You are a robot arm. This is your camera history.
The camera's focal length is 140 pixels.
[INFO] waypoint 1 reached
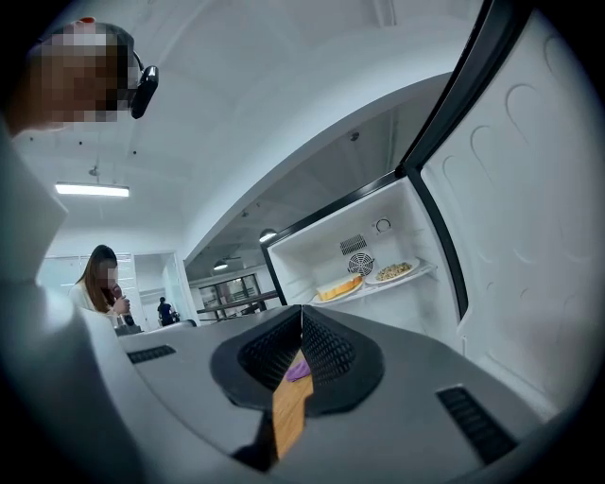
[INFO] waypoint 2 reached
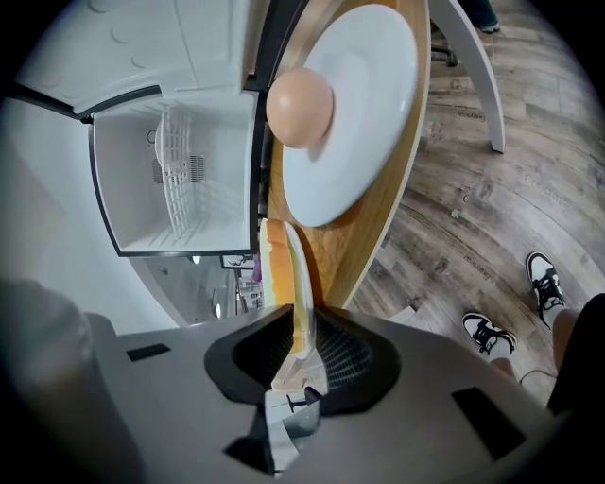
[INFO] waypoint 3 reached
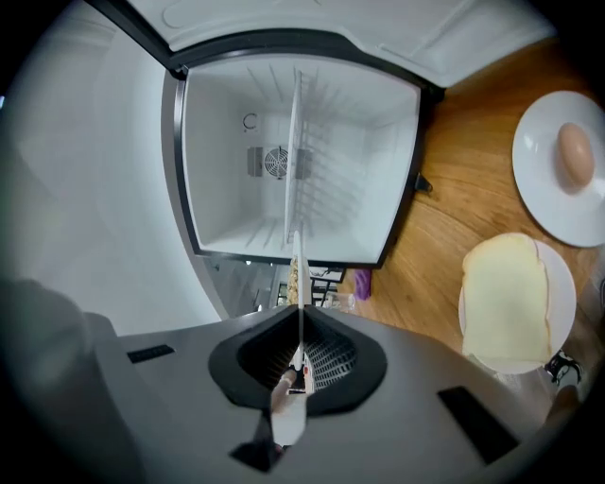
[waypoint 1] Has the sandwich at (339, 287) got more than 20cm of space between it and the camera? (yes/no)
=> Yes.
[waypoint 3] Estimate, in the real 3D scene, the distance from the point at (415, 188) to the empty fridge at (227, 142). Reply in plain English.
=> Somewhere around 45.9cm.
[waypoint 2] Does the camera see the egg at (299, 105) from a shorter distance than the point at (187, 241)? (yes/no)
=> Yes.
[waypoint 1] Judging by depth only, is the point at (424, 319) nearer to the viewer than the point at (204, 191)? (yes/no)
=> Yes.
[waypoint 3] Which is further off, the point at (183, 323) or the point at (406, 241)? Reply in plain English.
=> the point at (183, 323)
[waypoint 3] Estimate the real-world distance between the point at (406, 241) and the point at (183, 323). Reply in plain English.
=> They're about 395.0cm apart.
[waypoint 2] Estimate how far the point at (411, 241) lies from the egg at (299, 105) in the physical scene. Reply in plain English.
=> That's roughly 86.6cm.
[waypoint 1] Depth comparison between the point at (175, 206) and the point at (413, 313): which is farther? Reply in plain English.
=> Farther: the point at (175, 206)
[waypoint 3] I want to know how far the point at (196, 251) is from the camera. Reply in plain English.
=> Roughly 29.0cm.
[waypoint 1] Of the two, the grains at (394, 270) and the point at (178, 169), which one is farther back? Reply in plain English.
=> It's the point at (178, 169).
